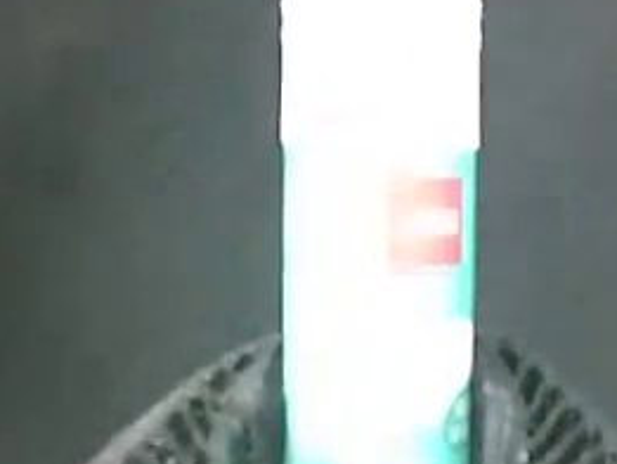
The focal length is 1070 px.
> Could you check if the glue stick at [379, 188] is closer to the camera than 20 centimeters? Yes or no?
Yes
